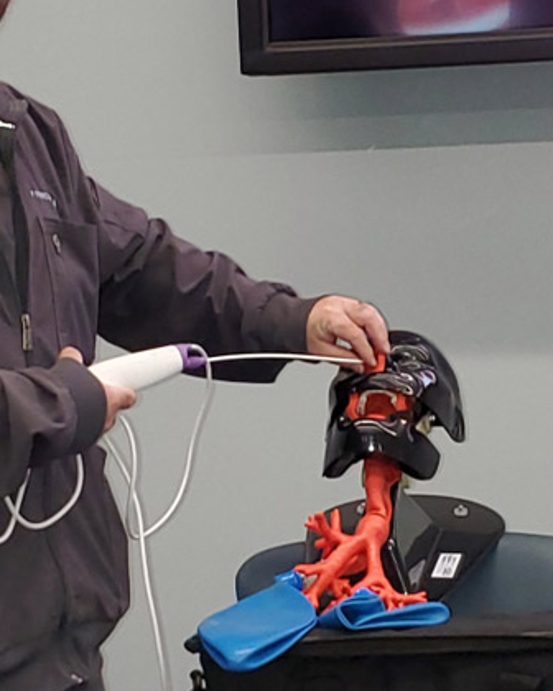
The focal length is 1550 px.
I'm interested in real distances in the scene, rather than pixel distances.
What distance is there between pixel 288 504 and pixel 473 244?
0.52 metres

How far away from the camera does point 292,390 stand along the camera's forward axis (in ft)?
8.29

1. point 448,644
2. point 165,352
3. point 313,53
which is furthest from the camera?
point 313,53

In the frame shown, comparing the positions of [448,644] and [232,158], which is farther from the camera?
[232,158]

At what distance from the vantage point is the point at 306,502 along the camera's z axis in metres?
2.54

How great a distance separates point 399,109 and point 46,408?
119 cm

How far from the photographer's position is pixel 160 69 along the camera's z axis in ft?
8.16

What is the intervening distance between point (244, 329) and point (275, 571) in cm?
33

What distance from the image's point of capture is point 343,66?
230 cm

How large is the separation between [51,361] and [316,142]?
0.94 metres

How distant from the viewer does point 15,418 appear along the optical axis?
4.52 feet

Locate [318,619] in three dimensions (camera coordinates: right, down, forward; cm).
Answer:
(4, 24, 136)

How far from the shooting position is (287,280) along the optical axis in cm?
249

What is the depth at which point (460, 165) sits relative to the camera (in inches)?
96.1

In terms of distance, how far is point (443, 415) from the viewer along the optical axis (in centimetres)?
169

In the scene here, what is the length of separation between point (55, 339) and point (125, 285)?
25 cm

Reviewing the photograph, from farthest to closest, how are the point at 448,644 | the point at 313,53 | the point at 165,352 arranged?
the point at 313,53, the point at 165,352, the point at 448,644

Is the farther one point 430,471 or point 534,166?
point 534,166

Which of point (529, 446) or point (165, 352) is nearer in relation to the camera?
point (165, 352)

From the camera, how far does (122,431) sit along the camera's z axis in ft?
8.12

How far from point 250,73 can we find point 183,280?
0.56 m

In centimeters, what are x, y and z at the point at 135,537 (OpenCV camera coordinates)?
(-15, 20, 164)

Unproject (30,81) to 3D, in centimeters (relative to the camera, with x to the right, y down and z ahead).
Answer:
(-40, -43, 252)
